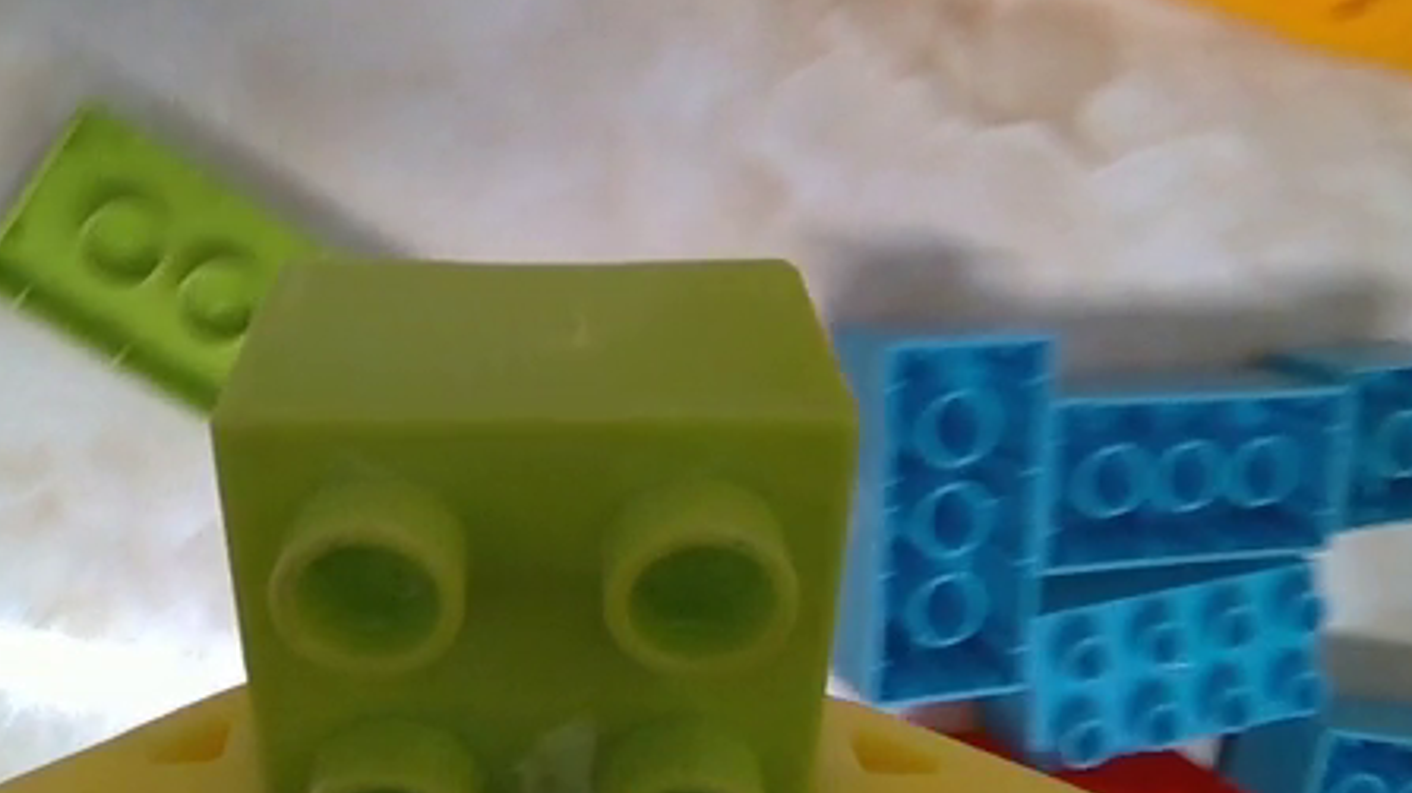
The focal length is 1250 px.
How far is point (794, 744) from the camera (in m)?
0.07
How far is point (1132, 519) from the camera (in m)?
0.23
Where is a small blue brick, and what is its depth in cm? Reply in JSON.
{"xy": [1164, 658], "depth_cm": 22.7}
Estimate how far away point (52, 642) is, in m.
0.20
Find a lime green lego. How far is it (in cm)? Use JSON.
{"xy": [538, 500], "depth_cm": 6.3}
